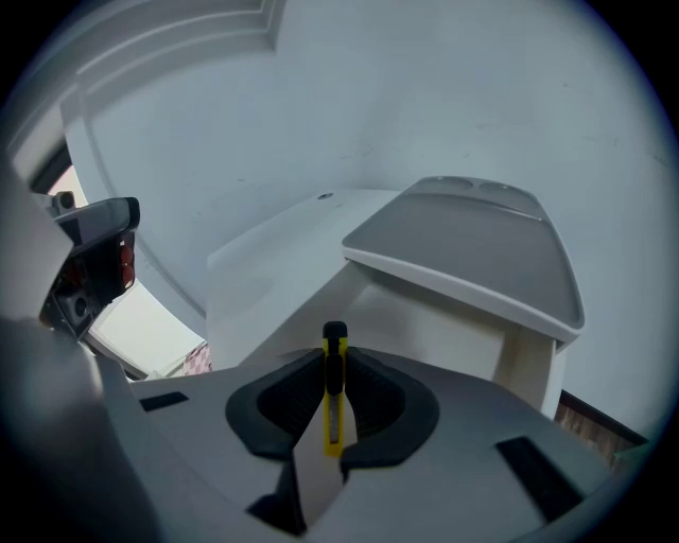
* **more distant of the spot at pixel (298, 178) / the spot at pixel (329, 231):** spot at pixel (298, 178)
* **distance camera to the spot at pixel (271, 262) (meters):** 0.324
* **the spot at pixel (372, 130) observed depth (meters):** 0.446
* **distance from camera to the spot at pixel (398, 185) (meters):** 0.523
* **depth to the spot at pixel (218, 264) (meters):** 0.414
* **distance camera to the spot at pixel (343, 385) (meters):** 0.101
